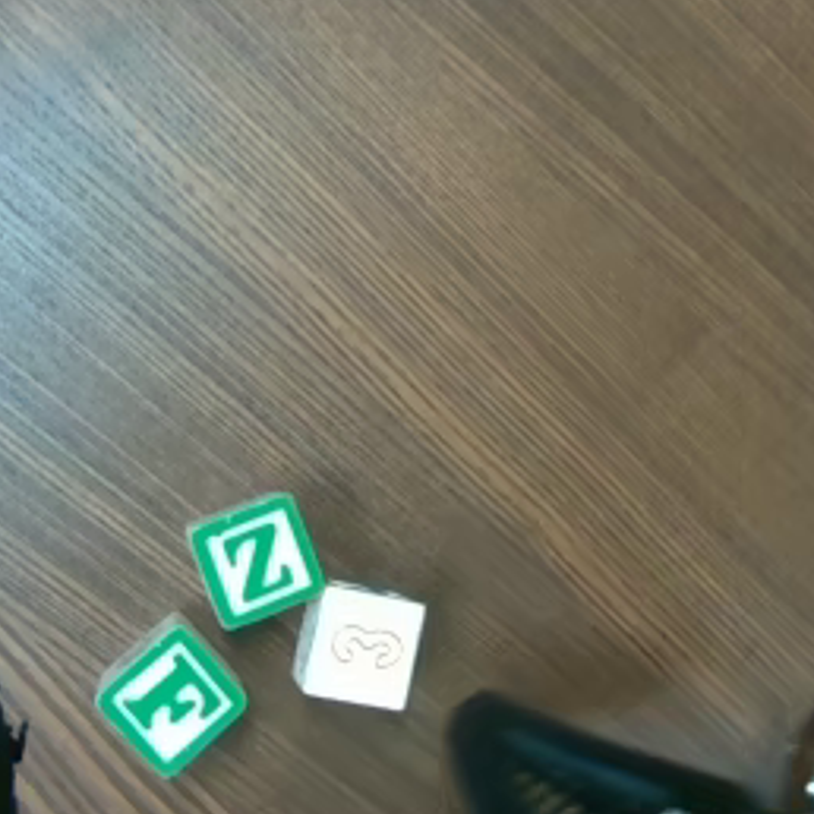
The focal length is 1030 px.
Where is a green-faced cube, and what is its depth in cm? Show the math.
Pixel: (253, 544)
Edges: (238, 510), (276, 614)
Size in the image = sqrt((276 - 238)**2 + (614 - 510)**2) = 111 px
True size ~ 3.0 cm
Distance from the camera = focal length * true size / size in the image = 1030 * 3.0 / 111 = 27.8 cm
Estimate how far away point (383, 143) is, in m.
0.33
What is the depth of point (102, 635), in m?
0.29
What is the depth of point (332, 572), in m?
0.31
